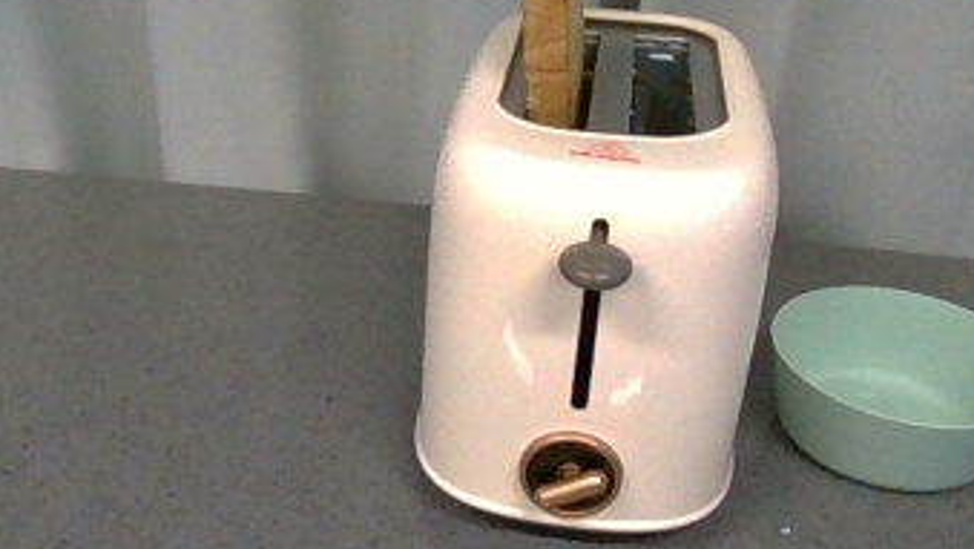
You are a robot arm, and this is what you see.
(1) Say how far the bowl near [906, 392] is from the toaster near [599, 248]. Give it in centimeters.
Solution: About 27.6cm, straight-line.
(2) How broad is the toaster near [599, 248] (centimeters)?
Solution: The toaster near [599, 248]: about 12.1cm.
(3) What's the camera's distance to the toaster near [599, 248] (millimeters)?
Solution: It's 374mm away.
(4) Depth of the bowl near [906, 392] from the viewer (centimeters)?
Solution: Maybe 57.1cm.
